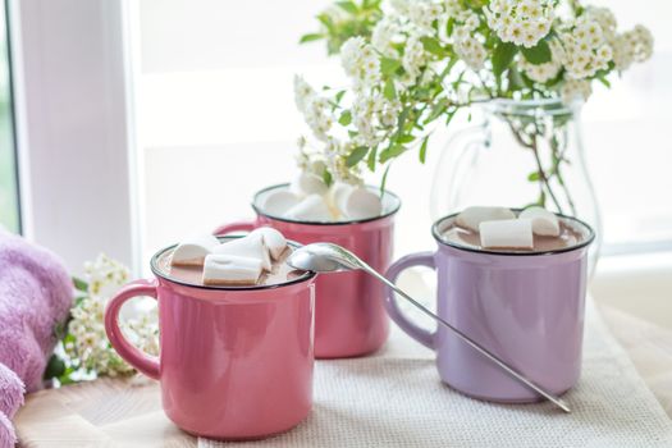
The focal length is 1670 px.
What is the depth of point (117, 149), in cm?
112.9
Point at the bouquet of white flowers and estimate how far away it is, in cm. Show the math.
Location: (90, 328)
Endpoints: (81, 379), (119, 263)
Size in the image = sqrt((119 - 81)^2 + (379 - 263)^2) = 122 px
Real size ≈ 7.5 cm
Depth = focal length * real size / size in the image = 1670 * 7.5 / 122 = 102.7 cm
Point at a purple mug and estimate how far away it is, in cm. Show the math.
Location: (503, 315)
Endpoints: (388, 295), (583, 328)
Size in the image = sqrt((583 - 388)^2 + (328 - 295)^2) = 198 px
Real size ≈ 11.1 cm
Depth = focal length * real size / size in the image = 1670 * 11.1 / 198 = 93.6 cm
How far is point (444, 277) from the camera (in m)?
0.951
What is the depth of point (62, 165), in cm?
112.4
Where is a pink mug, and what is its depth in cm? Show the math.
Location: (225, 353)
Endpoints: (108, 310), (310, 384)
Size in the image = sqrt((310 - 108)^2 + (384 - 310)^2) = 215 px
Real size ≈ 11.6 cm
Depth = focal length * real size / size in the image = 1670 * 11.6 / 215 = 90.1 cm
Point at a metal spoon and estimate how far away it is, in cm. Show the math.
Location: (351, 261)
Endpoints: (305, 246), (568, 407)
Size in the image = sqrt((568 - 305)^2 + (407 - 246)^2) = 308 px
Real size ≈ 16.9 cm
Depth = focal length * real size / size in the image = 1670 * 16.9 / 308 = 91.6 cm
